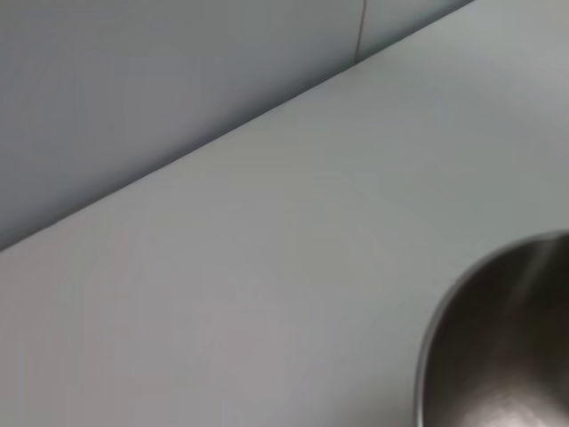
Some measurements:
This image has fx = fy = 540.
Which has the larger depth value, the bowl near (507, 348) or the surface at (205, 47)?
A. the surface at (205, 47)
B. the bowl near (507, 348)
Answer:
A.
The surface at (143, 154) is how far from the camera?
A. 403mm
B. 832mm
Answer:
A.
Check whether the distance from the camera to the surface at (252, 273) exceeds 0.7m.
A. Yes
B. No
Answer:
B.
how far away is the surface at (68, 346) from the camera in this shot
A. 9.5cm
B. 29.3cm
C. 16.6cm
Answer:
B.
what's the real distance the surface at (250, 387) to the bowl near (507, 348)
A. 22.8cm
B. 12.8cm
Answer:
B.
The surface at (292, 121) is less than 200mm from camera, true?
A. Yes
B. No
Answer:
B.
